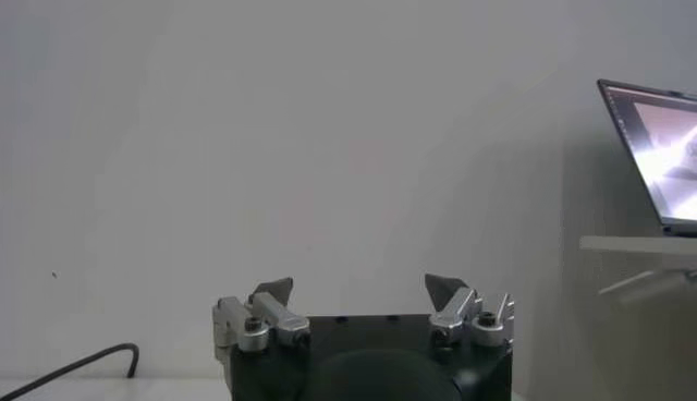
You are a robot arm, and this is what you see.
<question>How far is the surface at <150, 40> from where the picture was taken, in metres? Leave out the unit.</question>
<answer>0.512</answer>
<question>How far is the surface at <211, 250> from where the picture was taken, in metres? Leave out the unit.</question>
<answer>0.501</answer>
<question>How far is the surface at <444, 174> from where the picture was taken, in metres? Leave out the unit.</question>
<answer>0.555</answer>
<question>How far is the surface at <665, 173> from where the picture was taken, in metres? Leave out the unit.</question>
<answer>0.478</answer>
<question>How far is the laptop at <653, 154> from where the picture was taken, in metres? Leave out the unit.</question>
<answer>0.490</answer>
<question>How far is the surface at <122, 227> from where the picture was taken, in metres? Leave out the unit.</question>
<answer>0.489</answer>
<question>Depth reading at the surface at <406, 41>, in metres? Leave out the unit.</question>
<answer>0.565</answer>
